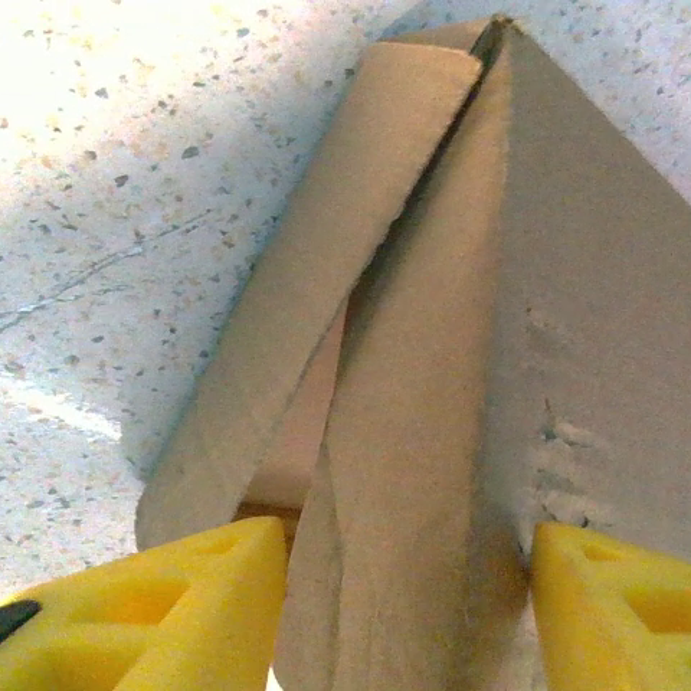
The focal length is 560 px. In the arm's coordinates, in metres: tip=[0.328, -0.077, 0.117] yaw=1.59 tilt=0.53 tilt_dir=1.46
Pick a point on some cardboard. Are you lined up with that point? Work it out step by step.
Cardboard: pixel (562, 353)
Going straight down, the gripper lands at: (407, 550)
Gap right in the picture ≈ 0.047 m
Gap up in the picture ≈ 0.014 m
Picture right, in the arm's axes = (cos(yaw), sin(yaw)) = (cos(1.59), sin(1.59)) = (-0.019, 1.000)
Picture up, in the arm's axes = (-sin(yaw), cos(yaw)) = (-1.000, -0.019)
Move = gap right × picture right + gap up × picture up = 0.047 × (-0.019, 1.000) + 0.014 × (-1.000, -0.019) = (-0.015, 0.047) m
Goal = tip + move = (0.328, -0.077) + (-0.015, 0.047) = (0.313, -0.030) m
Length of the move = √((-0.015)² + 0.047²) = 0.049 m
Lined up (within 0.02 m)? 0.049 ≥ 0.02, so no
